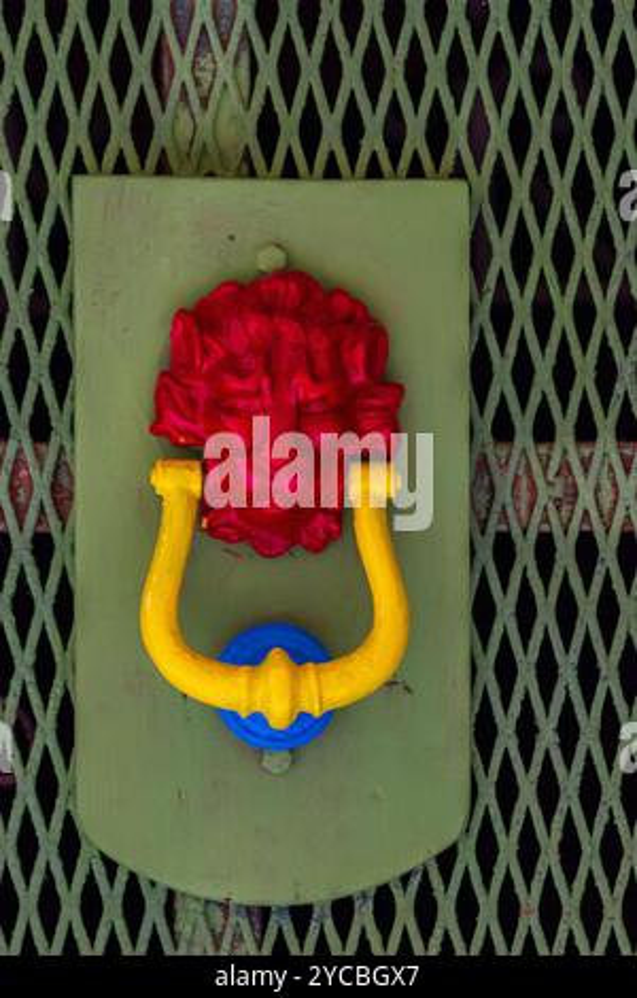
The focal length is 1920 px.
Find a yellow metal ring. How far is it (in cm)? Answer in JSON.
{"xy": [277, 669], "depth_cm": 74.3}
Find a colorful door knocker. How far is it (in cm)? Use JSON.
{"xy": [294, 391], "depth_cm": 76.1}
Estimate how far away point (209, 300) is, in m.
0.783
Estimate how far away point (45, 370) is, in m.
0.818
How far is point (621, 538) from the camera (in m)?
0.842
